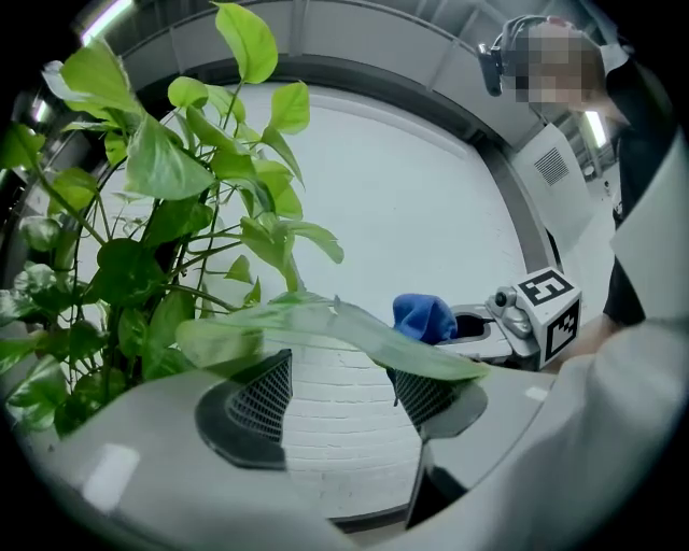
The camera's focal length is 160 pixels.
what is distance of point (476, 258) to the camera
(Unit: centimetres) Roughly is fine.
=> 79
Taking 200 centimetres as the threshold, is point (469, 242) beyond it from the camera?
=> no
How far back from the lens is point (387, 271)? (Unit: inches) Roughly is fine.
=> 25
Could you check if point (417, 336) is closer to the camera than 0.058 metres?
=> no
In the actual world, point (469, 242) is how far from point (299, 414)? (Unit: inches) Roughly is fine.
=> 46
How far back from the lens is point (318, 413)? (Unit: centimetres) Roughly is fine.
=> 45
